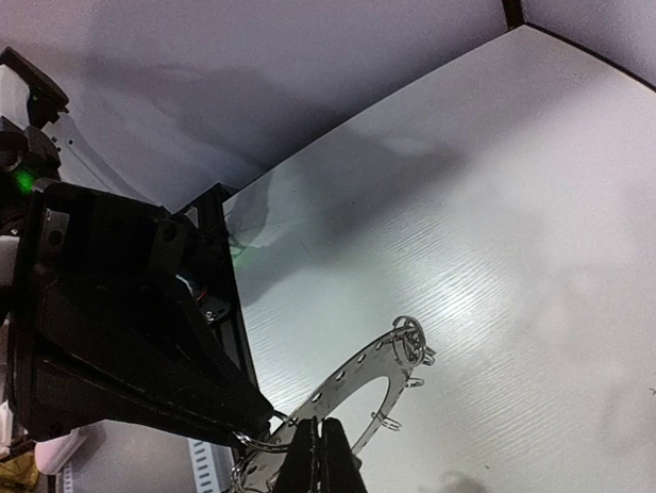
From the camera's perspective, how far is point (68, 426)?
0.103 meters

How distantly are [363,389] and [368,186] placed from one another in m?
0.277

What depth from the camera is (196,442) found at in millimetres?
405

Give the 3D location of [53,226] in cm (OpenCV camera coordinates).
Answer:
(-9.6, -0.7, 10.2)

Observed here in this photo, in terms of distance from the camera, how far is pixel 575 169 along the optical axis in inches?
14.53

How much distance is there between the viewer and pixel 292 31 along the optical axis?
0.534 m

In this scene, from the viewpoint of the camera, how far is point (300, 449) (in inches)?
2.92

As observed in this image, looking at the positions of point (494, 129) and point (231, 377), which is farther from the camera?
point (494, 129)

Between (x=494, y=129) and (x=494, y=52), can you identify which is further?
(x=494, y=52)

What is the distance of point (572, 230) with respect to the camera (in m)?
0.337

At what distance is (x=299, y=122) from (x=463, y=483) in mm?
620

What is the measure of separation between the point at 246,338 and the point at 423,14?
63.2 centimetres

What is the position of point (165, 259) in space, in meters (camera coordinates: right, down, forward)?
(-0.068, 0.005, 0.143)

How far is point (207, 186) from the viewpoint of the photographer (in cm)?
69.3

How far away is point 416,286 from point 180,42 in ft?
1.660

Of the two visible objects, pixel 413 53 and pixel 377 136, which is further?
pixel 413 53

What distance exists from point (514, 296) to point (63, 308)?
366mm

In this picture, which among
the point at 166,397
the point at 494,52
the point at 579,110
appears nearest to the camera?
the point at 166,397

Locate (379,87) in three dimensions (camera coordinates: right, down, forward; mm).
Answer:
(100, -306, 656)

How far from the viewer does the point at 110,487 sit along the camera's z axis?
1.367 feet

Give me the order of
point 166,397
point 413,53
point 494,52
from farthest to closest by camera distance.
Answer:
point 413,53 > point 494,52 > point 166,397

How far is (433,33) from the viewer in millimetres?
602

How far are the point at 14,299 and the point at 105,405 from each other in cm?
5.4
